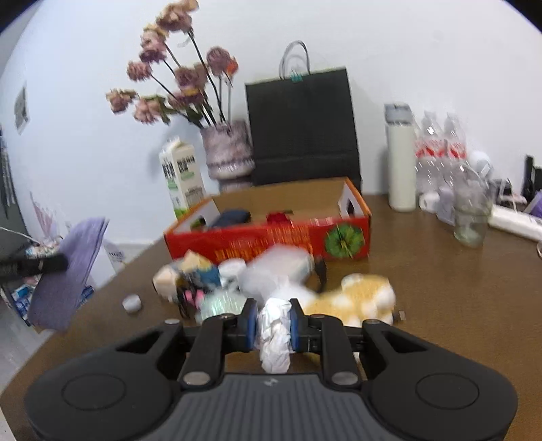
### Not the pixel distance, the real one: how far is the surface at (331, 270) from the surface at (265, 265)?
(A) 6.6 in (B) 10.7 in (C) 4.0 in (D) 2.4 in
C

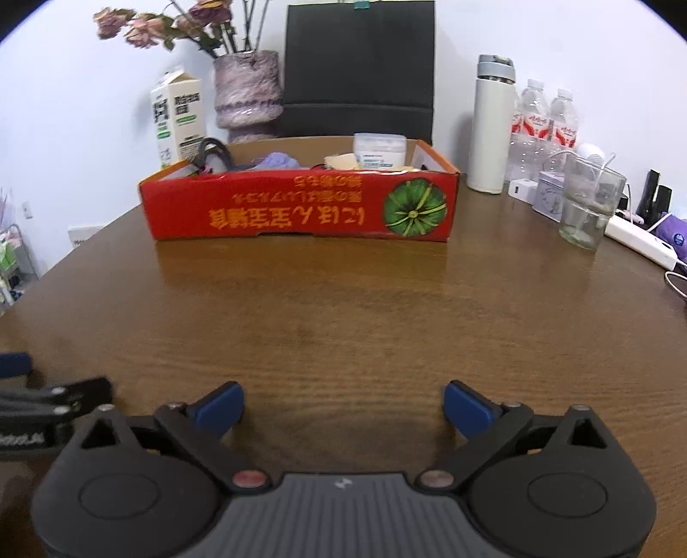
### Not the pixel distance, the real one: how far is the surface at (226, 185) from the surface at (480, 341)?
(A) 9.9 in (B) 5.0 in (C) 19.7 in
A

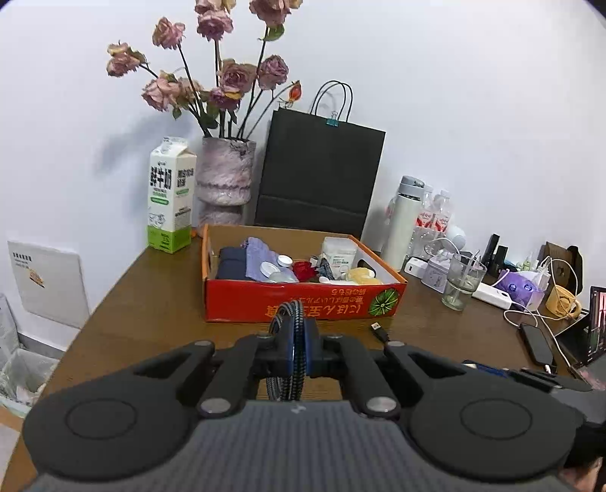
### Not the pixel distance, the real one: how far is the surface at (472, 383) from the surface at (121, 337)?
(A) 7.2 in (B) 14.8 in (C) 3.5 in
B

